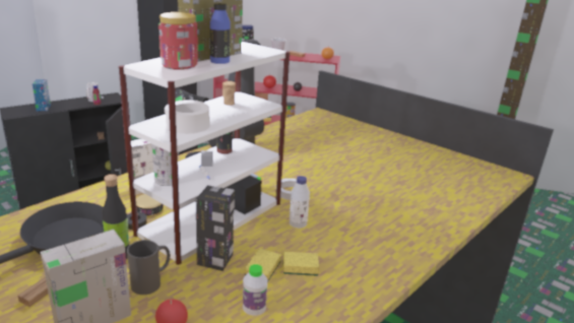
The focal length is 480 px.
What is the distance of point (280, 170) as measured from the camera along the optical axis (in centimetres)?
147.5

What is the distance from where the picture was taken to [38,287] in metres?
1.072

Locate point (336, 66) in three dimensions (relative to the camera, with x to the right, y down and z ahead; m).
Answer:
(0.271, -0.530, 2.718)

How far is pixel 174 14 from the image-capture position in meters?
1.094

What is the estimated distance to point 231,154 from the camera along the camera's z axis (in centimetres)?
143.7

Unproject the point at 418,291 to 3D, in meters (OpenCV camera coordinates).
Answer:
(0.601, 0.601, 2.323)

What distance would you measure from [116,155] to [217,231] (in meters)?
1.830

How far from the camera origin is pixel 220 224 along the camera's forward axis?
1.154 meters

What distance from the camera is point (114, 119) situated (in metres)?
2.698

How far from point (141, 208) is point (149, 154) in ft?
0.624

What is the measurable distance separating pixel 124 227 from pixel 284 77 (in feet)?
1.943

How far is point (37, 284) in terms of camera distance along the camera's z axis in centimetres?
108.1

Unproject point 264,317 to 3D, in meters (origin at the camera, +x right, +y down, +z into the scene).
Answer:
(-0.052, 0.348, 1.083)

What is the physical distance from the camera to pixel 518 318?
2508 mm

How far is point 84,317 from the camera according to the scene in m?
0.971

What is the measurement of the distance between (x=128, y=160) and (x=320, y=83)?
1.318m

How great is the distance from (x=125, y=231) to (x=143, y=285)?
0.166 meters
